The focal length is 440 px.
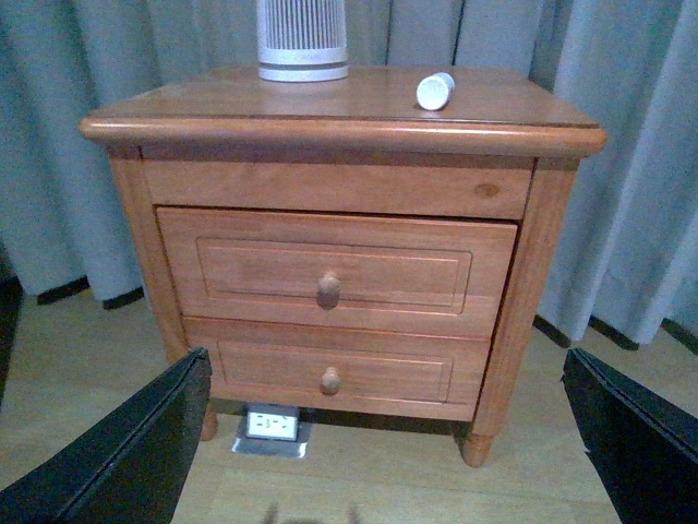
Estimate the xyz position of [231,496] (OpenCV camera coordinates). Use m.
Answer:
(-0.167, 0.325, 0.613)

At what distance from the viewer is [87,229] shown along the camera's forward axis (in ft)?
2.86

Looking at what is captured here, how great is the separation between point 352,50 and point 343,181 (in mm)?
402

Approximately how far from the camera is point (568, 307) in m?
0.83

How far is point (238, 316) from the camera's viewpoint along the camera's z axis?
1.725 ft

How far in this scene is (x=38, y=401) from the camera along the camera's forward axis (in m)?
0.76

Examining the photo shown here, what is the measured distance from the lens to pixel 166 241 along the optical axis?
1.587 ft

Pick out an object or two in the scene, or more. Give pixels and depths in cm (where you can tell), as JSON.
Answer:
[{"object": "big white-and-grey ribbed tapered cylinder", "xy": [302, 40], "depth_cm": 55.7}, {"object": "honey-brown wooden nightstand", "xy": [328, 109]}]

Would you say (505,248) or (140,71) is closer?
(505,248)

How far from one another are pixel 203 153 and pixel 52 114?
52.7 cm

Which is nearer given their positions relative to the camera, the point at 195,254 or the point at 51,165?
the point at 195,254

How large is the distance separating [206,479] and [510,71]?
76.1 cm

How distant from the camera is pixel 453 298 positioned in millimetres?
478

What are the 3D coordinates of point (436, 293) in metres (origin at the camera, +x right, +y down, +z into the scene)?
(0.096, 0.028, 0.476)

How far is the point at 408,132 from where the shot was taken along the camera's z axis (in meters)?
0.38

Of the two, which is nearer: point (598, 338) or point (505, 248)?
point (505, 248)

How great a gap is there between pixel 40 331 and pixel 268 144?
823mm

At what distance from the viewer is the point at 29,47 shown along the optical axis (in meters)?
0.70
